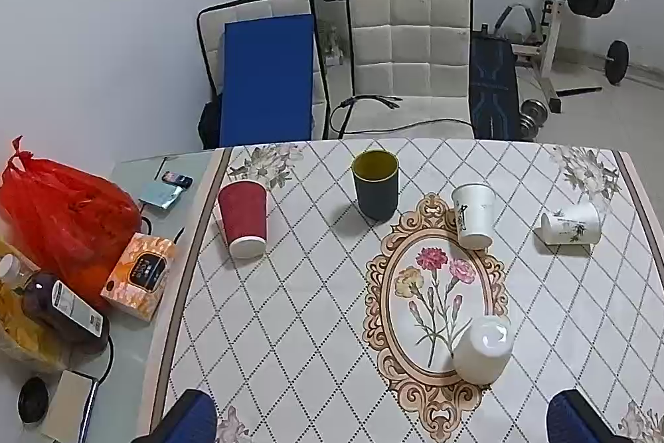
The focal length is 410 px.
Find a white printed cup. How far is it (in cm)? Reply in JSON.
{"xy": [474, 215], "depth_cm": 61.1}
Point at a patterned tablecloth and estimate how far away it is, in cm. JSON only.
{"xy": [310, 353], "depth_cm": 57.0}
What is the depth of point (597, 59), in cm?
220.2
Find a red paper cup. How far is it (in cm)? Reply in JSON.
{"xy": [244, 218], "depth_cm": 62.9}
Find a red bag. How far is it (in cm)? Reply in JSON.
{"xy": [64, 214], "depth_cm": 53.7}
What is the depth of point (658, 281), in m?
0.595
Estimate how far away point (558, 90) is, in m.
2.077
